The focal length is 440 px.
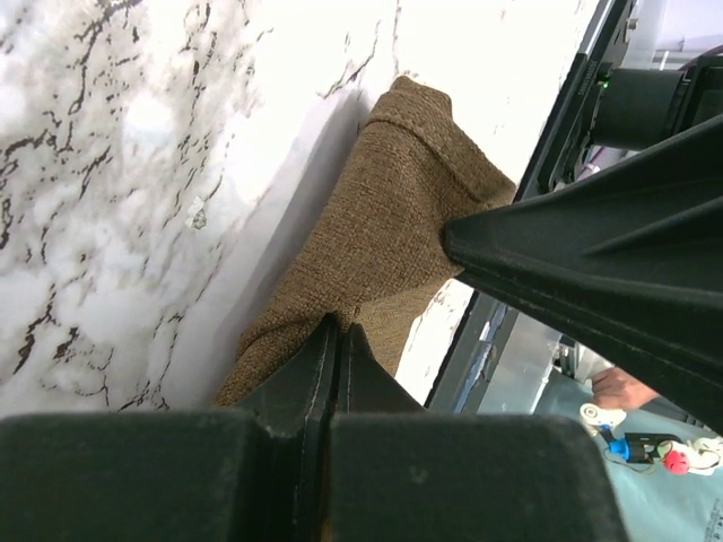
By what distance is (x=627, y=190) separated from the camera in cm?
10.6

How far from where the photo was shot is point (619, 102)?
1.130ft

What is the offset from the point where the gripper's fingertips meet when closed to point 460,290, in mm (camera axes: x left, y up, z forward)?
(-65, 10, 120)

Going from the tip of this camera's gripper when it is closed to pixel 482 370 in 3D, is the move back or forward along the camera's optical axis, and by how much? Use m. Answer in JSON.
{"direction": "forward", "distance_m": 0.213}

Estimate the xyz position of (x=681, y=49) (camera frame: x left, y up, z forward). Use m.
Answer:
(-0.439, 0.315, 0.606)

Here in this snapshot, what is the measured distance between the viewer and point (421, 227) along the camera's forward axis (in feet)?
0.383

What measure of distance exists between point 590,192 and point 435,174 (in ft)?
0.129

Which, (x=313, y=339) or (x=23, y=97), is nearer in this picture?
(x=23, y=97)

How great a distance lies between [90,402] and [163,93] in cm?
6.7

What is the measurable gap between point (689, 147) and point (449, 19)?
102mm

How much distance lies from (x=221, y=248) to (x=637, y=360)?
97mm

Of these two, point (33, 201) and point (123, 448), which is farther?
point (33, 201)

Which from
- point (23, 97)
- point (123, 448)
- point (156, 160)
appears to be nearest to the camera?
point (123, 448)

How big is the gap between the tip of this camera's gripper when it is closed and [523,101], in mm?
190

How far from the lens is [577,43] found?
31.3 cm

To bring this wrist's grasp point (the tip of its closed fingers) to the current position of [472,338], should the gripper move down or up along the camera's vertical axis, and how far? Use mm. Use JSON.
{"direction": "down", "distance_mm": 28}

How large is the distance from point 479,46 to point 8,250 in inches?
7.38

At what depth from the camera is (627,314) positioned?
8.5cm

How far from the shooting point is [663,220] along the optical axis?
8.9cm

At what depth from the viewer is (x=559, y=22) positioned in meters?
0.267

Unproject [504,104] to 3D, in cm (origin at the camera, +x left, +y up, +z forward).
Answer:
(-7.5, 9.2, 23.5)

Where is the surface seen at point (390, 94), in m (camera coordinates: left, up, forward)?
(-0.007, 0.051, 0.123)

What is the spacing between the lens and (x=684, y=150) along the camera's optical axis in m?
0.099

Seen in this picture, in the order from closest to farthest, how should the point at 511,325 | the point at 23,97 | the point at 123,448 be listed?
the point at 123,448, the point at 23,97, the point at 511,325

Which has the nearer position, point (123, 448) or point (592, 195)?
point (123, 448)

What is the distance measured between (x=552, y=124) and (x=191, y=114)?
12.18 inches

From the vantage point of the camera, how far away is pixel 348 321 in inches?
5.27
